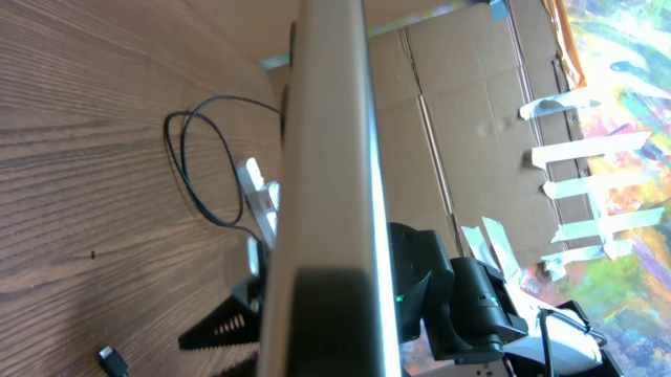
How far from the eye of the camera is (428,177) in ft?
3.510

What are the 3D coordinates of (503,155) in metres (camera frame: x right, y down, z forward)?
(0.515, -0.104, 1.045)

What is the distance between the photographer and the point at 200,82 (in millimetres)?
575

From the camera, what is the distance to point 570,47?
99.2 cm

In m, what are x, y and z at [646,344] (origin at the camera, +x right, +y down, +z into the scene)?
(0.992, 0.497, 1.082)

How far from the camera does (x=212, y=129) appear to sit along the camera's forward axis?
1.878 ft

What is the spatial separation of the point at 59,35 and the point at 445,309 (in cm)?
42.2

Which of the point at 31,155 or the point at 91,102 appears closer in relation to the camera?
the point at 31,155

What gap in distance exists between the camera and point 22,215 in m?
0.238

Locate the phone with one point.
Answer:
(327, 179)

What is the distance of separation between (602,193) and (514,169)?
0.918 ft

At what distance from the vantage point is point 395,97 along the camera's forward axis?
1052 millimetres

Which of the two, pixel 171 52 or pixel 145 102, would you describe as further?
pixel 171 52

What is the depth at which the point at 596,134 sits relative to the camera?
101.8cm

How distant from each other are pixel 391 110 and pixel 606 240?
78.7cm

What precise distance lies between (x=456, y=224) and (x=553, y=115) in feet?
1.430

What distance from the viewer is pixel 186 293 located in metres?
0.389

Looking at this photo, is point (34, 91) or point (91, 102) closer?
point (34, 91)
